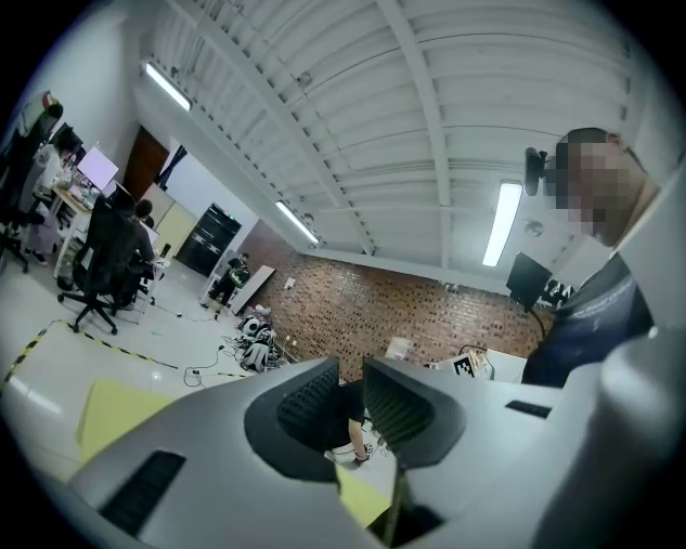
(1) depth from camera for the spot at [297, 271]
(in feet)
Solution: It's about 14.7 ft away.
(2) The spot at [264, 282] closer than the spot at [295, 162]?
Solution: no
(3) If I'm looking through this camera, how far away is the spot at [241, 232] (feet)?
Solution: Approximately 24.8 ft.
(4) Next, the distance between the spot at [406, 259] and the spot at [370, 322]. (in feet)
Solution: Just about 4.9 ft.
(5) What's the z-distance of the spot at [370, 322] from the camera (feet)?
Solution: The camera is 9.2 ft from the spot at [370, 322].
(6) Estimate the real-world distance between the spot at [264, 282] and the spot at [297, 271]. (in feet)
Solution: Somewhere around 4.5 ft.
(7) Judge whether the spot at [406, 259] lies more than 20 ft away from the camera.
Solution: no
